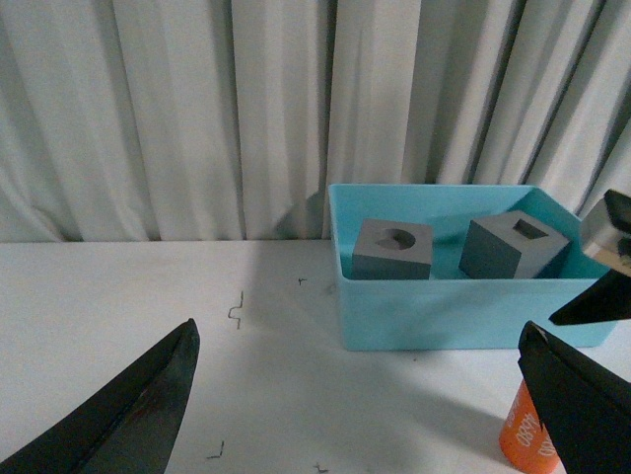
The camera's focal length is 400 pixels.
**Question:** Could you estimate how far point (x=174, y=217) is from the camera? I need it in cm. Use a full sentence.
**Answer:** Looking through the camera, point (x=174, y=217) is about 60.5 centimetres away.

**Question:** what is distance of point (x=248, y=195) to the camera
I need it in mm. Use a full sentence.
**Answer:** From where the picture was taken, point (x=248, y=195) is about 584 millimetres away.

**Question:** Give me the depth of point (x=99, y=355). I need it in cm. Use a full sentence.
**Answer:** The camera sees point (x=99, y=355) at a depth of 43.0 centimetres.

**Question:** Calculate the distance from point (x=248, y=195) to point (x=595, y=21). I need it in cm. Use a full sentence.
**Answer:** Measured in 3D, the distance from point (x=248, y=195) to point (x=595, y=21) is 50.2 centimetres.

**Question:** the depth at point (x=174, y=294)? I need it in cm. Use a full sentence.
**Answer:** Along the camera's viewing axis, point (x=174, y=294) is 51.9 centimetres out.

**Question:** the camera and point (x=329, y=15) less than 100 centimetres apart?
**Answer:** yes

